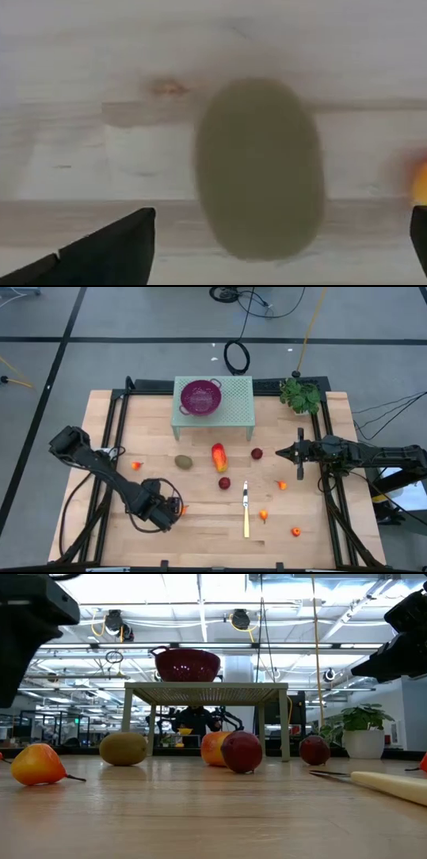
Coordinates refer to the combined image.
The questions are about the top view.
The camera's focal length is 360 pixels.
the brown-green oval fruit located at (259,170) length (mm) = 90
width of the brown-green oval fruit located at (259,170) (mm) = 61
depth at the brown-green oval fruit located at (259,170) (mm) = 166
